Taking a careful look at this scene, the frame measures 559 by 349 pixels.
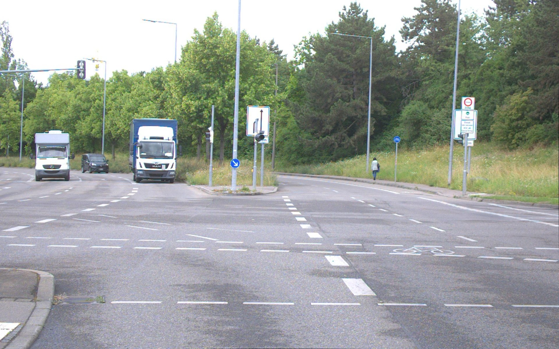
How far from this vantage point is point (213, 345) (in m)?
8.04

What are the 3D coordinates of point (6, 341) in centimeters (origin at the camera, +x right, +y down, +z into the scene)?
(-216, 135, 794)

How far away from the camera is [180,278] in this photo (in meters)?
12.3

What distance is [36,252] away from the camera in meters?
15.3

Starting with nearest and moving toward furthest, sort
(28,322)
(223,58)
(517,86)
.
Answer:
(28,322)
(223,58)
(517,86)

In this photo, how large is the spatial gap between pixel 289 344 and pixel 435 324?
170cm

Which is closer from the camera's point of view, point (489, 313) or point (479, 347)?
point (479, 347)

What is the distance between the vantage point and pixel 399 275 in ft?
42.7

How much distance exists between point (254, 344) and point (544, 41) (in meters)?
65.4

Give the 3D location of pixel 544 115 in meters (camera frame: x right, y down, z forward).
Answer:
(18.76, -3.89, 70.06)

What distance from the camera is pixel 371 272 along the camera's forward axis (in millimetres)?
13360

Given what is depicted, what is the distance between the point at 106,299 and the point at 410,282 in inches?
152

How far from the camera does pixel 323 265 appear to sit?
557 inches

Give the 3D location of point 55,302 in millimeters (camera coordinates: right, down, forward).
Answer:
(-2249, 1322, 10090)

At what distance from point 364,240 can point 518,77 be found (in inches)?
2355

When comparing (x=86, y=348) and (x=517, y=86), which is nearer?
(x=86, y=348)

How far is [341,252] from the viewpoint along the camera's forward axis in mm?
16106

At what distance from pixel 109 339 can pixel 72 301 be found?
2.29 metres

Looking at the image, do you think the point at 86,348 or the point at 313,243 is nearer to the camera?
the point at 86,348

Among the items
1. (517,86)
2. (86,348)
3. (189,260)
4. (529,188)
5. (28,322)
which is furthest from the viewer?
(517,86)

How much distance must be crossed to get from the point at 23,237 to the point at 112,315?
9474 millimetres

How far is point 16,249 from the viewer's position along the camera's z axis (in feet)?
51.7

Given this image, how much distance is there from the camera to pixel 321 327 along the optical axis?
8.91 meters
